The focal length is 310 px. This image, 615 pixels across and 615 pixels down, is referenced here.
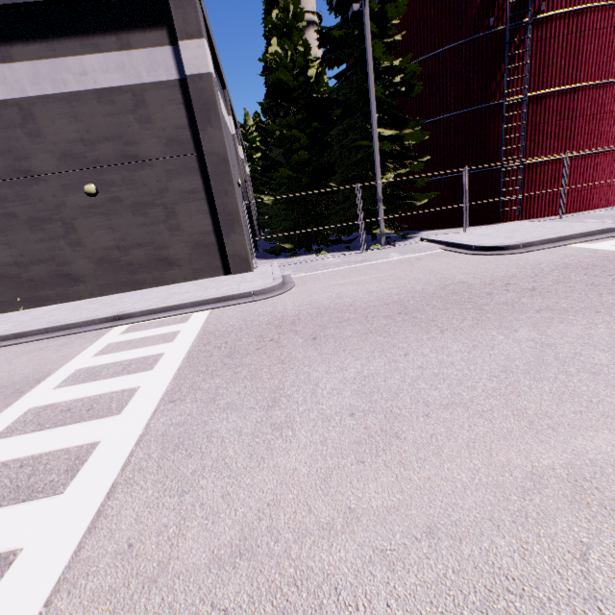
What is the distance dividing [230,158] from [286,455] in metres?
11.9

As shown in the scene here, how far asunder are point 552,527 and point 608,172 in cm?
2195

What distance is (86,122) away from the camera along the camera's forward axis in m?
11.4

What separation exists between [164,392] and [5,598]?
9.28 feet

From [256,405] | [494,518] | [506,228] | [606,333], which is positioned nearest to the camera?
[494,518]

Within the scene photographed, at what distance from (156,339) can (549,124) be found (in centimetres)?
2044

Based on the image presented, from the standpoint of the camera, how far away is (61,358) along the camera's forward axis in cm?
739

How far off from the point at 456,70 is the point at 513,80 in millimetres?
2773

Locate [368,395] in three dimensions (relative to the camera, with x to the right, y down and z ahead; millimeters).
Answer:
(833, 1200, 4195)

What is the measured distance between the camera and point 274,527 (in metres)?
2.63

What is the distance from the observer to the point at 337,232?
636 inches

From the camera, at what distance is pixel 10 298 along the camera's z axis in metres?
12.7

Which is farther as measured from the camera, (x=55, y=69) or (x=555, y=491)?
(x=55, y=69)

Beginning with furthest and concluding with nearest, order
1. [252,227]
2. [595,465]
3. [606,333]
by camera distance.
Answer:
[252,227], [606,333], [595,465]

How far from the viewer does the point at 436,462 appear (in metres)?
3.00

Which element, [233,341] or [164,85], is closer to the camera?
[233,341]

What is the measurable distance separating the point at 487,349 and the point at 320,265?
914cm

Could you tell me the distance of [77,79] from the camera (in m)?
11.0

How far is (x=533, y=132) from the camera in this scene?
15.7 m

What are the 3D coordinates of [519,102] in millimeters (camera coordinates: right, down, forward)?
(10659, -10321, 15469)

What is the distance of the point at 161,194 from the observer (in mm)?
12391

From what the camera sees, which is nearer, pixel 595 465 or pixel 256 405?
pixel 595 465

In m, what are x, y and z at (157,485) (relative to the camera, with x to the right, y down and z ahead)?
(-1.59, 1.89, 3.25)
